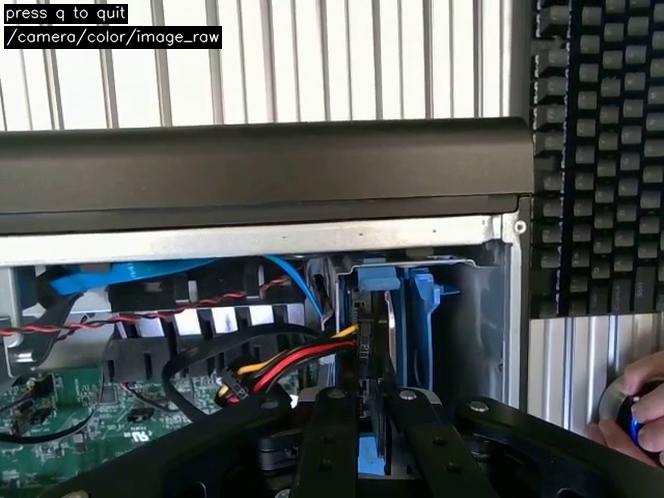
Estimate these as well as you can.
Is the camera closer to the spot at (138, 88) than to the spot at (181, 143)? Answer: Nope.
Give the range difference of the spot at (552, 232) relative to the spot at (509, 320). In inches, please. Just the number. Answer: 5.3
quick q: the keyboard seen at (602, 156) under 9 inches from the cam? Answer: Nope.
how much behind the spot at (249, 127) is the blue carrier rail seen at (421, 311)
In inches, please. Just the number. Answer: 1.9
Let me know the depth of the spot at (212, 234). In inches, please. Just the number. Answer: 5.9
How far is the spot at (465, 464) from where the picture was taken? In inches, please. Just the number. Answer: 2.9
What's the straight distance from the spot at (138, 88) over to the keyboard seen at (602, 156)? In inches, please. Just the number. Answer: 13.8
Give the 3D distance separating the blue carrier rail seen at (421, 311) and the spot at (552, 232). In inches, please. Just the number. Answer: 6.4
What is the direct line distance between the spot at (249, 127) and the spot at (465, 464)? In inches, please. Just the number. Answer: 5.1
